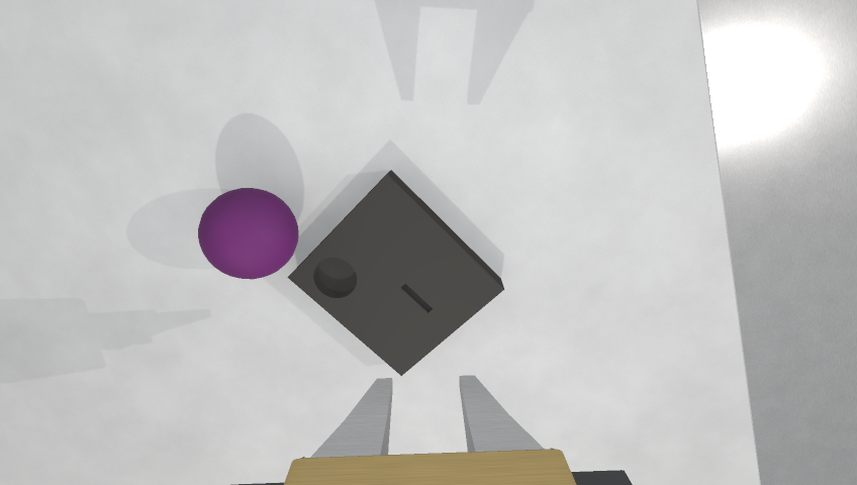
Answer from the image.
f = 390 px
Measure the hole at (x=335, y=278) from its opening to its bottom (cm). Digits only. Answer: 1
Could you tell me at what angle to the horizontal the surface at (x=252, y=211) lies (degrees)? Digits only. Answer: 51
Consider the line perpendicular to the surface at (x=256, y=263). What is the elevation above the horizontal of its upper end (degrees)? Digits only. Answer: 52
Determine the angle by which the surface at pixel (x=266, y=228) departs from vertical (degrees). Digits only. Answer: 40
